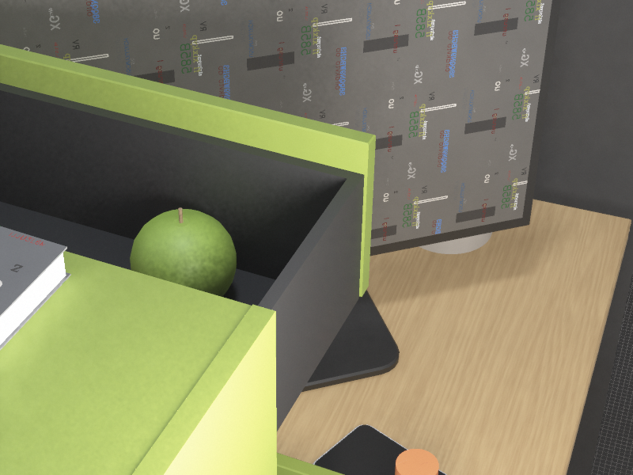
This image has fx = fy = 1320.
Give the 3D distance separating the spot at 503,222 and the spot at 376,229. [centimetres] A rough figure will do. Don't use digits.
Thirteen centimetres.

I'd like the distance from the camera to the spot at 86,394. [centimetres] A rough figure will do. Don't use digits.
Sixty centimetres.

Tell me the distance between the camera and the spot at 503,222. [centimetres] A rough figure will do. Don't use digits.
One hundred twenty-six centimetres.

Guess how far the spot at 469,234 is from the lens. [centimetres] A rough figure will do. Don't use digits.
One hundred twenty-five centimetres.

How much distance lies between the spot at 469,234 and the spot at 491,178, point to point, in centimetres? A rough figure will do. Don't use digits.
Six centimetres.

From where the camera is, is the spot at 376,229 the more distant one compared to the spot at 199,333? (yes/no)
Yes.

